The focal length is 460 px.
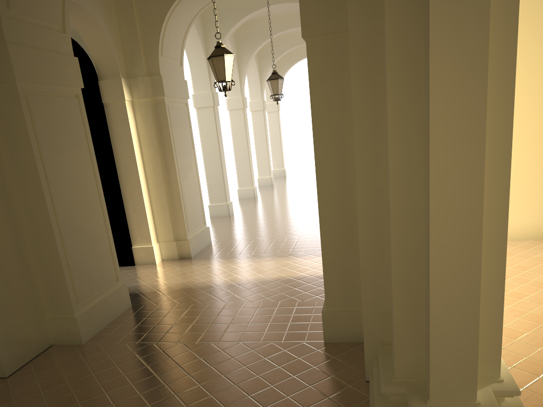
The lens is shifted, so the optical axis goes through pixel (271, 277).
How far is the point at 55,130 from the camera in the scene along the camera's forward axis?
6.41 m

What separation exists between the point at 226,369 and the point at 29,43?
4882 millimetres

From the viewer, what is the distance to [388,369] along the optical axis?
4.26 meters

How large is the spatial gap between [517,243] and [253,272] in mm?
5310

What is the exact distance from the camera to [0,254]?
5954mm

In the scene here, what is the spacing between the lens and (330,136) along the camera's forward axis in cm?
522

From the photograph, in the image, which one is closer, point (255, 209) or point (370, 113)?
point (370, 113)

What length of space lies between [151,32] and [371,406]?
881 cm

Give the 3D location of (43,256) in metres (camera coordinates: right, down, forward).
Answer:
(-3.17, -0.30, 6.46)

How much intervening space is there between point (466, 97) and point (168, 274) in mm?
7730

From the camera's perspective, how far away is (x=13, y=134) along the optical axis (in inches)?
234

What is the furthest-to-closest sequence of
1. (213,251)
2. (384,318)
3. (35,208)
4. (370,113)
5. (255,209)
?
(255,209), (213,251), (35,208), (384,318), (370,113)

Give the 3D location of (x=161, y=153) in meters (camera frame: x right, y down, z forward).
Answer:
(-2.44, -2.76, 10.31)

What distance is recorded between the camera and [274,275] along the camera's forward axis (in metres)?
8.93

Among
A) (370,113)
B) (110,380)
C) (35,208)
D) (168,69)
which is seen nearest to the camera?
(370,113)

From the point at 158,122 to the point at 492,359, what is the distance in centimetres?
860

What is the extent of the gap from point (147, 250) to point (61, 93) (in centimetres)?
455

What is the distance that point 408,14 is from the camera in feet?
10.5

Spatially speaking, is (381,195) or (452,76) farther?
(381,195)

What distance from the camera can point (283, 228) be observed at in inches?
511

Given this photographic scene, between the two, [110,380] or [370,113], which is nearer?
[370,113]

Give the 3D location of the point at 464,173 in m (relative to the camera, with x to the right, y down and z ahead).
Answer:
(1.29, -0.70, 3.12)

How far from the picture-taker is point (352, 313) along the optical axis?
19.0 feet
